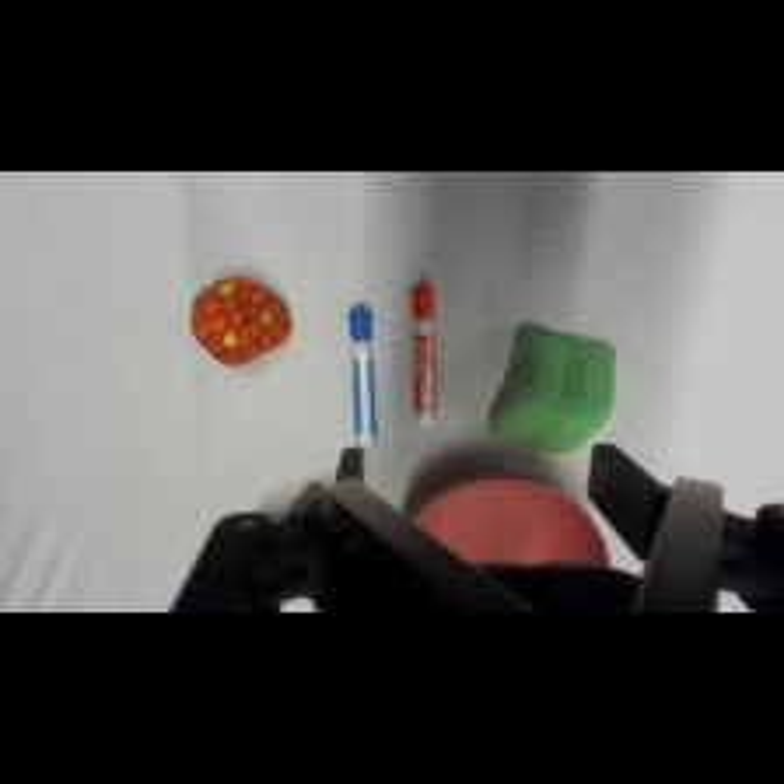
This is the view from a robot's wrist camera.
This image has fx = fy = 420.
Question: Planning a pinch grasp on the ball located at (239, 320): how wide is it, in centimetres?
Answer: About 6.9 cm

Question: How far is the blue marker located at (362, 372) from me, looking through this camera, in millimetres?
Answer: About 362 mm

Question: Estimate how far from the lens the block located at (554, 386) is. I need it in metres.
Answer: About 0.326 m

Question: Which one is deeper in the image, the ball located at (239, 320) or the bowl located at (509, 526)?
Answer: The bowl

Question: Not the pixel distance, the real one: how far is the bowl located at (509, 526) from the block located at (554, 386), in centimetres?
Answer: About 15.0 cm

